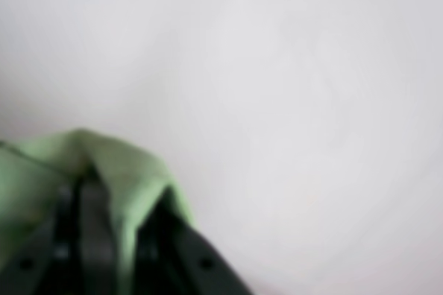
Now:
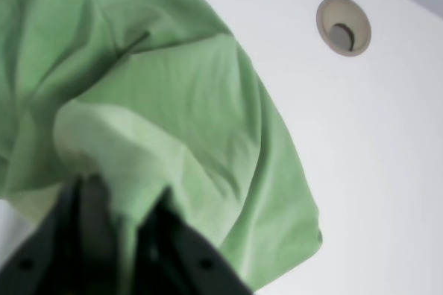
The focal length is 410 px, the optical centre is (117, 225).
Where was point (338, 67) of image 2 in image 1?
out of view
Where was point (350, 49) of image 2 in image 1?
out of view
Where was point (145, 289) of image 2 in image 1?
on the gripper
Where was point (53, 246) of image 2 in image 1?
on the gripper
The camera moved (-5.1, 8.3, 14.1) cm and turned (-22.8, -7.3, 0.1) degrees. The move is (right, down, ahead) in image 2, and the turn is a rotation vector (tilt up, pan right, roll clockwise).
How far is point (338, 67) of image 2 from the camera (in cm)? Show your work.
Match in image 1: out of view, so can't triangulate
Depth ≈ 41.6 cm
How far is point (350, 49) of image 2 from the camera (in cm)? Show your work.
Match in image 1: out of view, so can't triangulate
Depth ≈ 42.5 cm
